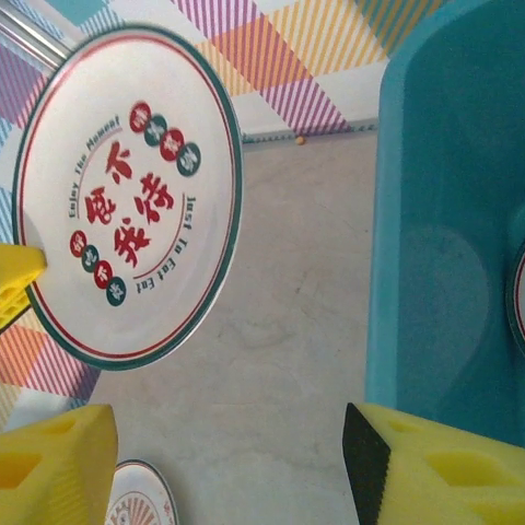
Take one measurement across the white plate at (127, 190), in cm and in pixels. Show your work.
Physical span ~ 17.6 cm
Edge pixels: (127, 25), (127, 368)
Span in pixels = 368 - 25 = 343 px
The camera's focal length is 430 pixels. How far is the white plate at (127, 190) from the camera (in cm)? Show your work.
Depth = focal length * physical span / span in pixels = 430 * 17.6 / 343 = 22.1 cm
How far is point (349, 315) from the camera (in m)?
0.409
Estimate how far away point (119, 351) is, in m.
0.222
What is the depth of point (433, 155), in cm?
24.3
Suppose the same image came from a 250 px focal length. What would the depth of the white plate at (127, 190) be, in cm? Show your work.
Depth = focal length * physical span / span in pixels = 250 * 17.6 / 343 = 12.8 cm
